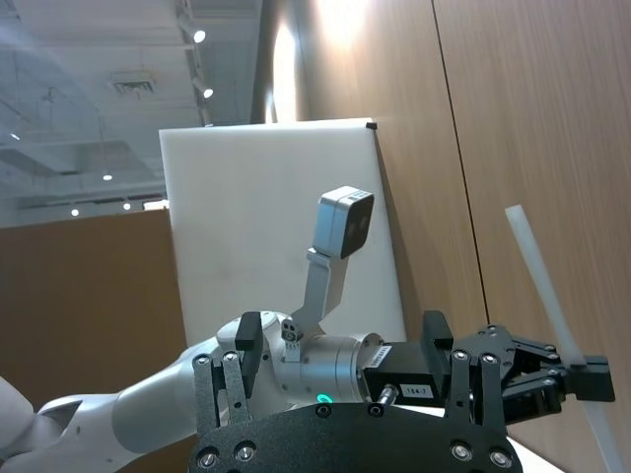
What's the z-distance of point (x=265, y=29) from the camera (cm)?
Close to 268 centimetres.
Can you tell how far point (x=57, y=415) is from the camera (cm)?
37 centimetres.
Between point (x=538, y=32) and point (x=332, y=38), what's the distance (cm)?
Roughly 90 centimetres.
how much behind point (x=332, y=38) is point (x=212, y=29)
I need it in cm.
I'd say 166 centimetres.
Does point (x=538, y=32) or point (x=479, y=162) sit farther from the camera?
Point (x=479, y=162) is the farther one.
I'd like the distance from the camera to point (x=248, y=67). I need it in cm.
Close to 346 centimetres.
